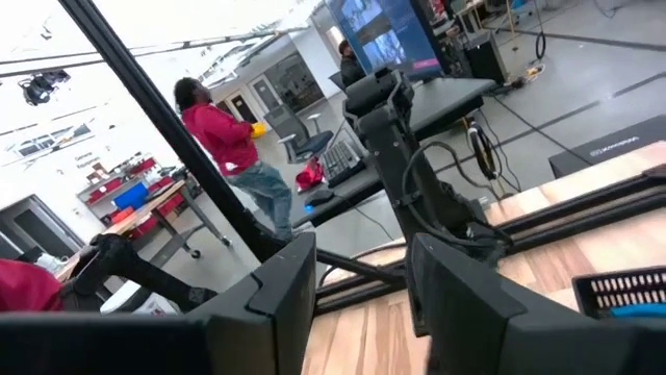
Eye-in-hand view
Which is nearest the camera out of point (307,15) and point (389,53)? Format: JSON
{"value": "point (389,53)"}

From the camera's point of view, which is nearer: point (452,330) or point (534,149)? Format: JSON
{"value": "point (452,330)"}

is point (75,127) behind point (453,304) depth-wise
Format: JSON
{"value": true}

